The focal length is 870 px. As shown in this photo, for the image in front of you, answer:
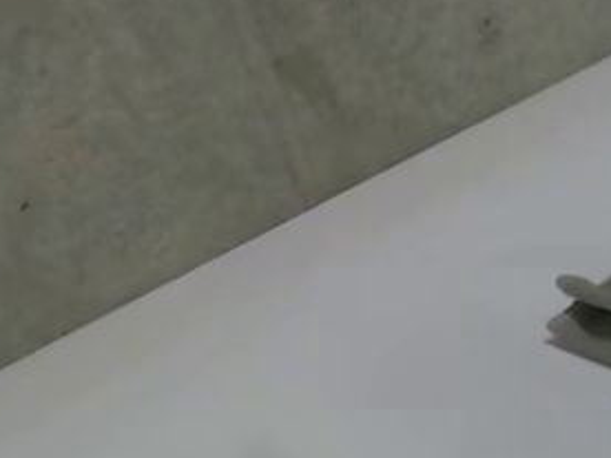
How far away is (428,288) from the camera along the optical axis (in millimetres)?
445

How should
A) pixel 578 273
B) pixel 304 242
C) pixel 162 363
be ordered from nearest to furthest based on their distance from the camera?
pixel 578 273, pixel 162 363, pixel 304 242

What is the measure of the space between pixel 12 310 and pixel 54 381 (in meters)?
0.105

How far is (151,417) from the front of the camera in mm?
429

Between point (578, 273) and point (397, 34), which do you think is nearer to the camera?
point (578, 273)

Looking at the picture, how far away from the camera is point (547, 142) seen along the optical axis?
61.7cm

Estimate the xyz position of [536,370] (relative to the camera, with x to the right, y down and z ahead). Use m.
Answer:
(0.086, 0.053, 0.321)

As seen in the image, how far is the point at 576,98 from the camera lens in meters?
0.711

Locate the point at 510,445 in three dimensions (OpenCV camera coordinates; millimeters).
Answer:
(67, 71, 283)

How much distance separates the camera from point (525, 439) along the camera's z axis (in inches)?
11.11

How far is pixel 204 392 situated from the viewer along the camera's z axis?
433 mm

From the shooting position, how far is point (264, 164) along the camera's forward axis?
69.8cm

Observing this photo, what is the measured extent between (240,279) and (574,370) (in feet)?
1.068

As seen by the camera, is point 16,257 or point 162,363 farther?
point 16,257

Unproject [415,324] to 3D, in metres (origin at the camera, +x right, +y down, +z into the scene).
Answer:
(0.052, 0.045, 0.411)

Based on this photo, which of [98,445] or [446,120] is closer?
[98,445]

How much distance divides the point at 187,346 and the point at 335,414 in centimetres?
18.0

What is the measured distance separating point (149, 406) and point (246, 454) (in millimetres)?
110

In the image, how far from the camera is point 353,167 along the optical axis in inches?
28.63

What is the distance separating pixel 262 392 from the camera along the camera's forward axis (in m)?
0.404

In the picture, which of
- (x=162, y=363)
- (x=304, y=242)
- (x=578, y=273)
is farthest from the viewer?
(x=304, y=242)

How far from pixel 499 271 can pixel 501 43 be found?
398mm

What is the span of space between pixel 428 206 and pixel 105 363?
0.235 metres
